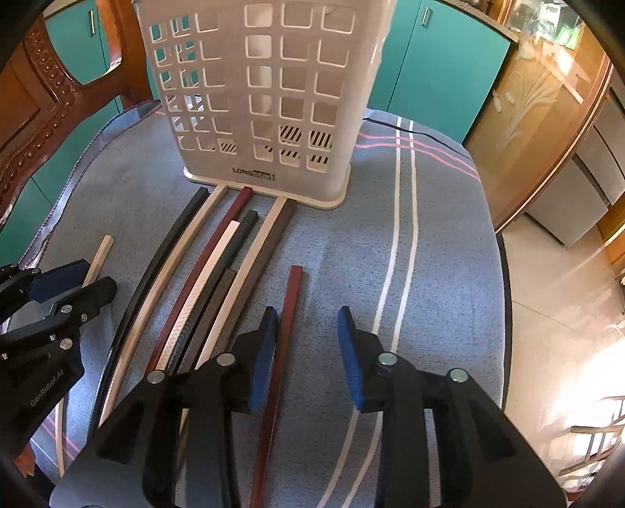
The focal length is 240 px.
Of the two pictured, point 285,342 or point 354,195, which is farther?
point 354,195

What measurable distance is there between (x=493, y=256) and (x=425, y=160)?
0.105 m

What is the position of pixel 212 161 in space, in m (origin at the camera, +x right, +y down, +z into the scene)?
(-0.071, -0.068, 0.157)

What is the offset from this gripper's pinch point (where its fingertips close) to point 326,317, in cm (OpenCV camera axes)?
(0.8, -0.1, 0.0)

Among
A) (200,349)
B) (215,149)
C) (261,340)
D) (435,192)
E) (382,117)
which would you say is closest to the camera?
(261,340)

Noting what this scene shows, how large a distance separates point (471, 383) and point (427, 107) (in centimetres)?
123.8

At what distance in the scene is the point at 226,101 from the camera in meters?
0.111

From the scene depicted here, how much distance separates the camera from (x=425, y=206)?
6.59 inches

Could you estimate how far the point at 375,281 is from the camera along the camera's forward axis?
0.142 meters

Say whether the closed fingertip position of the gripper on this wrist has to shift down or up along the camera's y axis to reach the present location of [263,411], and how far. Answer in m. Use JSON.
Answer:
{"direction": "down", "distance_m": 0.042}

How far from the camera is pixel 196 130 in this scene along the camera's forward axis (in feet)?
0.442

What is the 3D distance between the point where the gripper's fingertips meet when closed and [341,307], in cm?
1.9

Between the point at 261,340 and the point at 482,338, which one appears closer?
the point at 261,340

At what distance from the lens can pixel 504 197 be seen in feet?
1.939

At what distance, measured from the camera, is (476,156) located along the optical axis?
2.730 ft

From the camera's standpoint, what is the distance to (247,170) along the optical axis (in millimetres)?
159

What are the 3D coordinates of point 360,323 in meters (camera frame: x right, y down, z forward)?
(0.029, 0.039, 0.128)

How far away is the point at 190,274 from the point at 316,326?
8.1cm

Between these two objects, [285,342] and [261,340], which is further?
[285,342]

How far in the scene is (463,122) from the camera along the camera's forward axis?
2.857 ft

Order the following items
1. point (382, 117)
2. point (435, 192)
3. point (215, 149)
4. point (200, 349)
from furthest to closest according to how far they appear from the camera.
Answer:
point (382, 117)
point (435, 192)
point (215, 149)
point (200, 349)

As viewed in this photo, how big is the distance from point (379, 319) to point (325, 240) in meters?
0.061

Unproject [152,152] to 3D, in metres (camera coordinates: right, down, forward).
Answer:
(-0.153, -0.098, 0.184)

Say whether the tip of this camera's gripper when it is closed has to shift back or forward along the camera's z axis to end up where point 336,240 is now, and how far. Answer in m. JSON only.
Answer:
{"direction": "forward", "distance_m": 0.026}

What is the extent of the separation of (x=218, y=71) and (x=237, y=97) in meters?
0.020

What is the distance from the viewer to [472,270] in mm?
142

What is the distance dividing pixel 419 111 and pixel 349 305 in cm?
120.0
